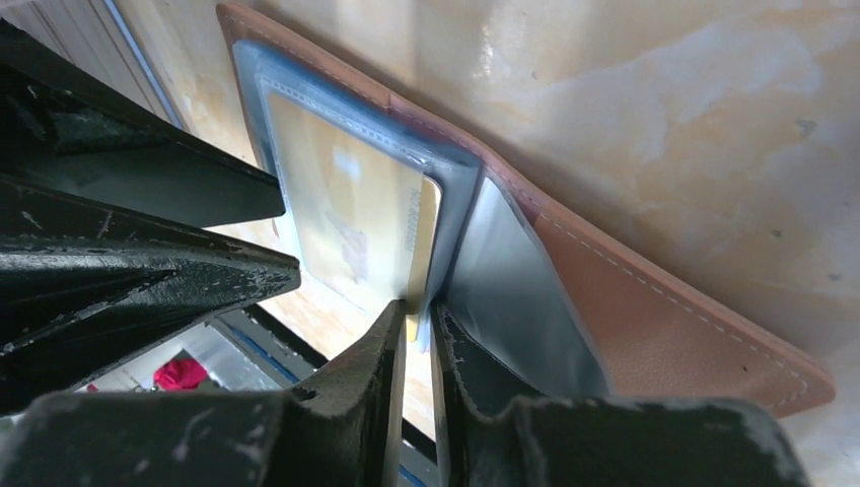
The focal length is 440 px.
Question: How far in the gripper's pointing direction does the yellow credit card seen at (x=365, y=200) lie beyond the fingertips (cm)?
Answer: 0.6

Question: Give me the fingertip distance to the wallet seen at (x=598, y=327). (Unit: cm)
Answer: 6.5

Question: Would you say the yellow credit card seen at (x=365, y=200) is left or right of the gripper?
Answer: left

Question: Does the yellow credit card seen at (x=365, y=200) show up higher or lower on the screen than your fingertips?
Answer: higher

